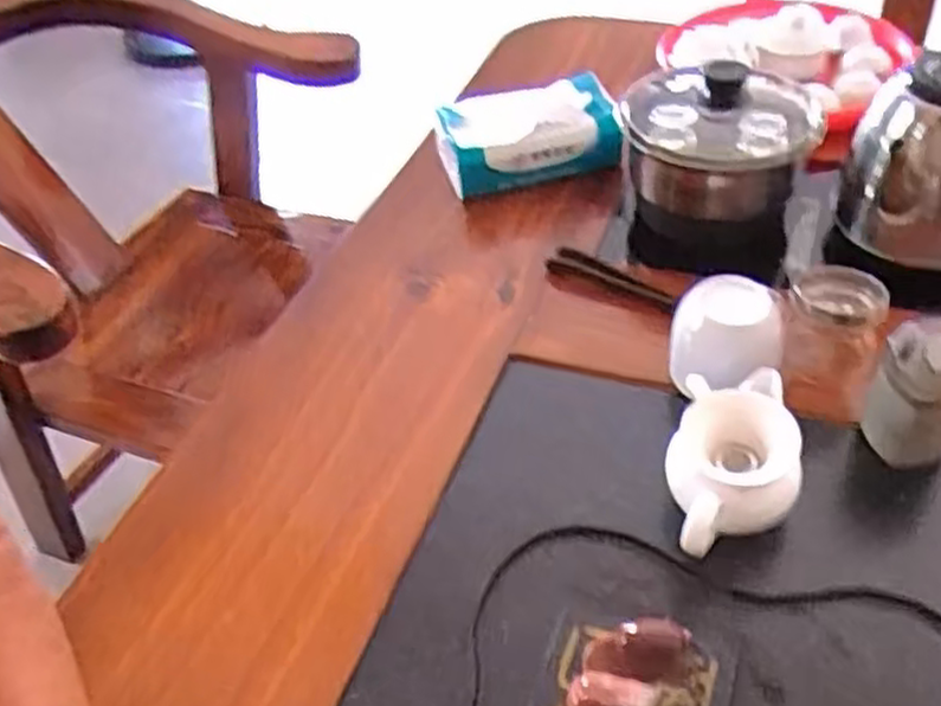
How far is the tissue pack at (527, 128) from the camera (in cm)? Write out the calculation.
Opposite edges: (439, 156), (617, 117)
Physical size ~ 16.8 cm
Size in pixels = sqrt((617 - 439)**2 + (156 - 117)**2) = 182 px
Focal length ~ 880 px
Depth = focal length * physical size / size in pixels = 880 * 16.8 / 182 = 81.2 cm
